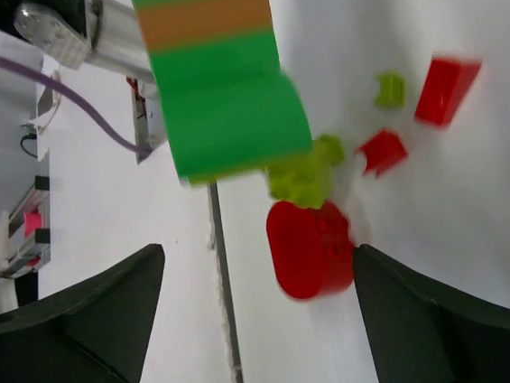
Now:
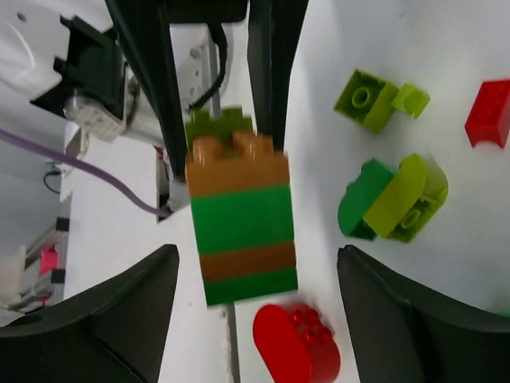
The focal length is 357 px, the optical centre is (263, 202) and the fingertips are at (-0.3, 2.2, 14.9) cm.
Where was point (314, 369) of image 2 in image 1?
[327, 280]
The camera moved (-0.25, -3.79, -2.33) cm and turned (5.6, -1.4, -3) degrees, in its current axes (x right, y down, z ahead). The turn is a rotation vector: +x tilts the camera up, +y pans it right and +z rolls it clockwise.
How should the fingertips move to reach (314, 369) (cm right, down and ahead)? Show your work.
In image 1: (327, 280)
Lens distortion: small
Corrected for the turn = (327, 280) rotated by (-5.6, 1.4, 3) degrees = (333, 322)
Parallax in y = 322 - 369 = -47 px
Pixels from centre = 322 - 202 = 120 px
Depth = (focal length * move down - pixels from centre * move ahead) / parallax = (357 * (-3.79) - 120 * (-2.33)) / (-47) = (-1353.03 - (-279.6)) / (-47) = -1073.43 / (-47) = 22.8 cm
Right of the camera = (x - centre x) * depth / focal length = (314 - 263) * 22.8 / 357 = 3.3 cm
Down from the camera = (y - centre y) * depth / focal length = (369 - 202) * 22.8 / 357 = 10.7 cm
From the fingertips = (right, down, depth) - fingertips = (3.3, 10.7, 22.8) - (-0.3, 2.2, 14.9) = (3.6, 8.5, 7.9) cm
Between the fingers? no
